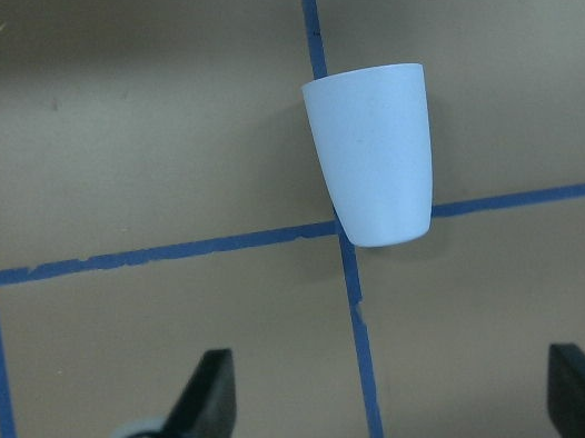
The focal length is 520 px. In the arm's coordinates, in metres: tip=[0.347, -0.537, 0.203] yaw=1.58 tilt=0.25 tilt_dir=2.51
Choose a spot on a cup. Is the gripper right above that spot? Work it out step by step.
Cup: at (367, 115)
Where the gripper would land: (326, 283)
Gap right in the picture ≈ 0.017 m
Gap up in the picture ≈ 0.103 m
Picture right, in the arm's axes = (cos(yaw), sin(yaw)) = (cos(1.58), sin(1.58)) = (-0.009, 1.000)
Picture up, in the arm's axes = (-sin(yaw), cos(yaw)) = (-1.000, -0.009)
Move = gap right × picture right + gap up × picture up = 0.017 × (-0.009, 1.000) + 0.103 × (-1.000, -0.009) = (-0.103, 0.016) m
Target = tip + move = (0.347, -0.537) + (-0.103, 0.016) = (0.244, -0.521) m
Distance to move = √((-0.103)² + 0.016²) = 0.104 m
Lined up (within 0.02 m)? 0.104 ≥ 0.02, so no
